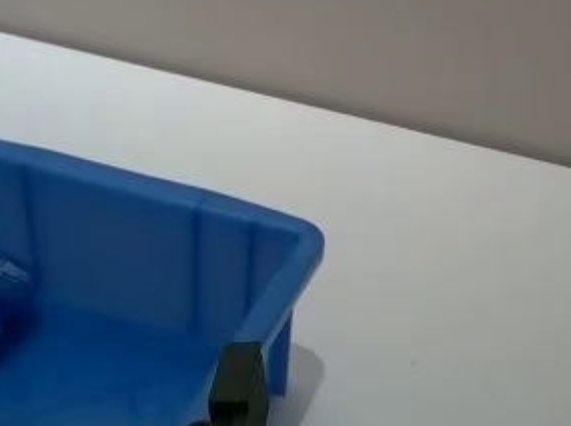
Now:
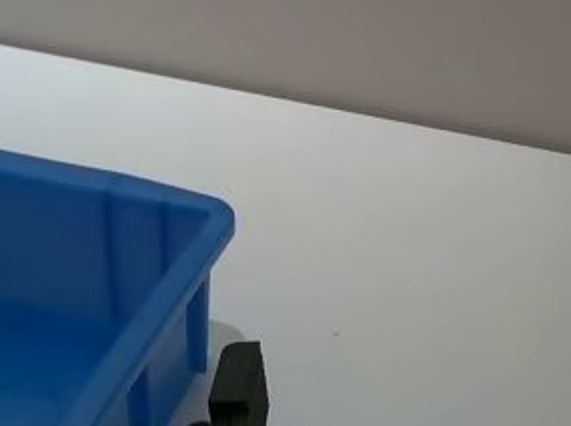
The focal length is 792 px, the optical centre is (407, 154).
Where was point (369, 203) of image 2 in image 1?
[443, 227]
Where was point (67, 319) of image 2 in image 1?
[147, 333]
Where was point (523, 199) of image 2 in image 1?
out of view
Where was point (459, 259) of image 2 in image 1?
[536, 289]
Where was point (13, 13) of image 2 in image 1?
[91, 21]
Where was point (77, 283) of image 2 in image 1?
[160, 298]
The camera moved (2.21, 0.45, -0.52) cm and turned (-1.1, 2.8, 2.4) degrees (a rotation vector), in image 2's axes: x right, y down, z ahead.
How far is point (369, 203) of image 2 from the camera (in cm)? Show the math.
Match in image 1: (443, 227)
Lens distortion: small
Without the rotation = (443, 227) rotated by (1.1, -2.8, -2.4) degrees = (407, 211)
Parallax in x = 407 − 369 = 38 px
Pixels from centre = 407 − 407 = 0 px
Depth = (focal length × move right − pixels from centre × move ahead) ÷ parallax = (792 × 2.21 − 0 × (-0.52)) ÷ 38 = (1750.32 − 0) ÷ 38 = 1750.32 ÷ 38 = 46.1 cm
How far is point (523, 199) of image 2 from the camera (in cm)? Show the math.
Match in image 1: out of view, so can't triangulate
Estimated depth ≈ 47.8 cm
